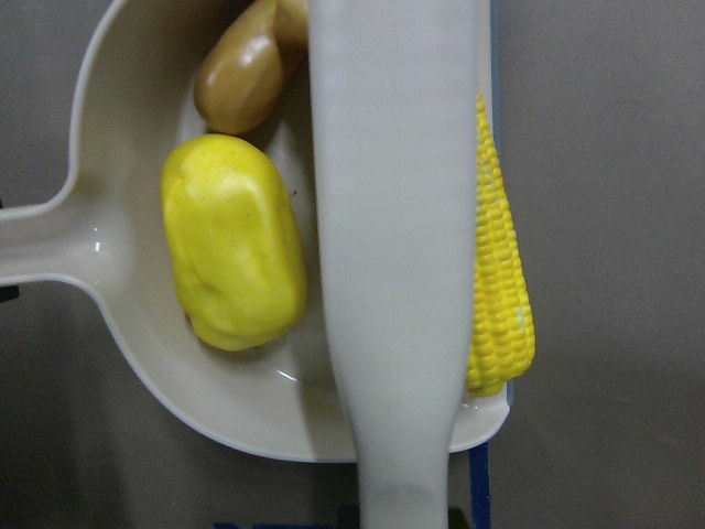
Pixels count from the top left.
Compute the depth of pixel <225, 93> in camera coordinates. 21.0 centimeters
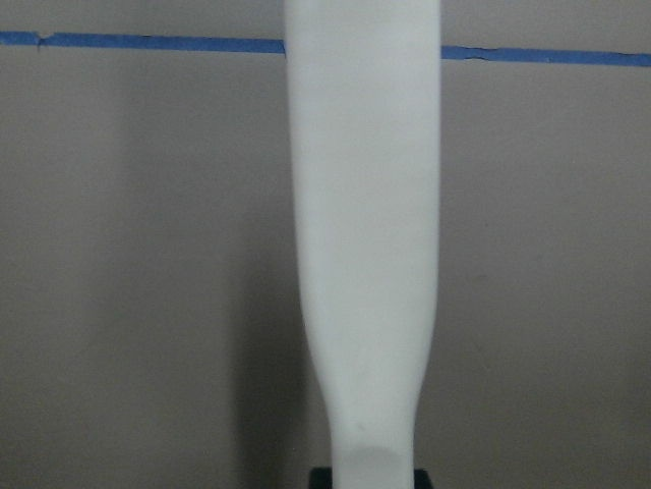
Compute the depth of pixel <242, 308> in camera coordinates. 36.4 centimeters
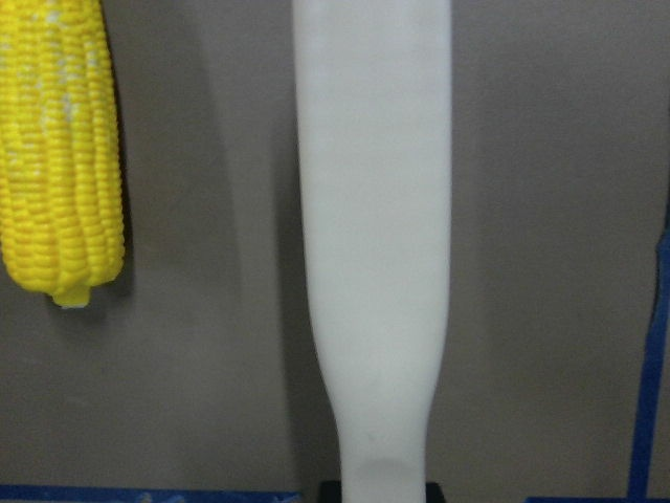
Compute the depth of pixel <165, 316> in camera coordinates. 25.1 centimeters
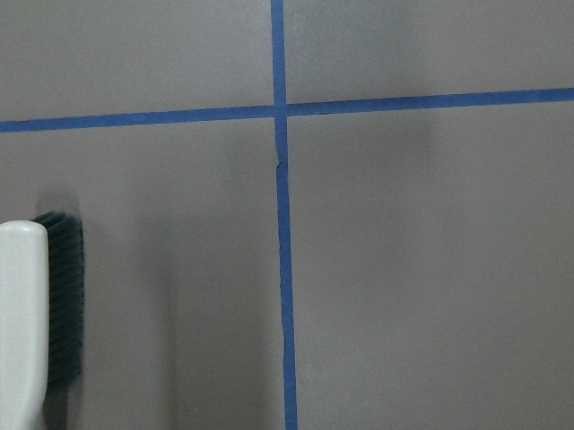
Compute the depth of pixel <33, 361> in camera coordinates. 30.3 centimeters
